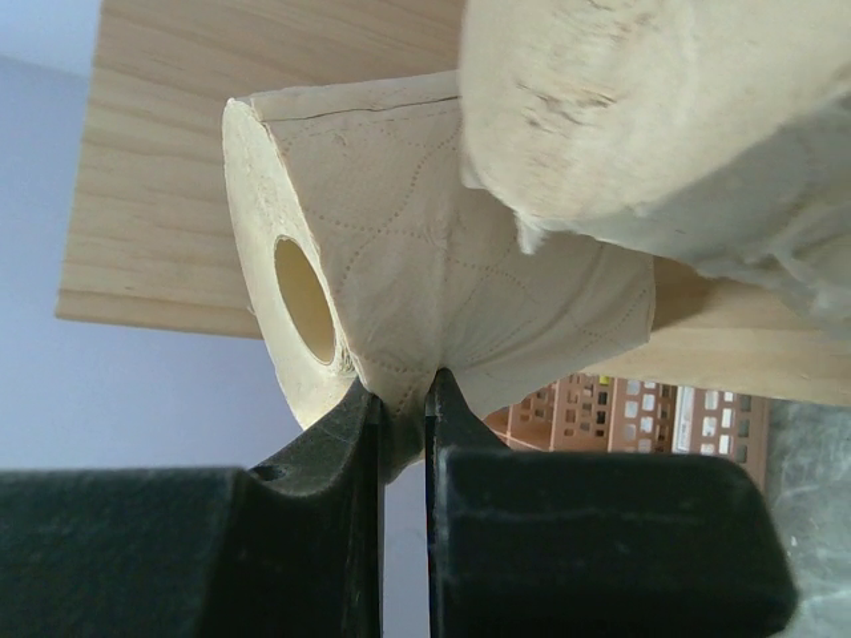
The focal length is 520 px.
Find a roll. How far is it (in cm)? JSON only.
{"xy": [388, 273], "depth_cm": 12.5}
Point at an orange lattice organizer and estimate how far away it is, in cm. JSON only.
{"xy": [583, 412], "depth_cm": 55.4}
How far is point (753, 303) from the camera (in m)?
0.153
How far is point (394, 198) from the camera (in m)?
0.128
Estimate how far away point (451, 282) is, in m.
0.131
